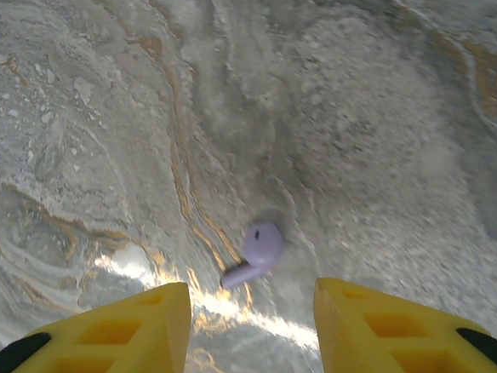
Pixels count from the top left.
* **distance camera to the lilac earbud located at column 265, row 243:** 129 mm.
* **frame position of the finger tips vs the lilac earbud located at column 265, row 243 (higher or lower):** Lower.
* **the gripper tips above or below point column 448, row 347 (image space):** Above.
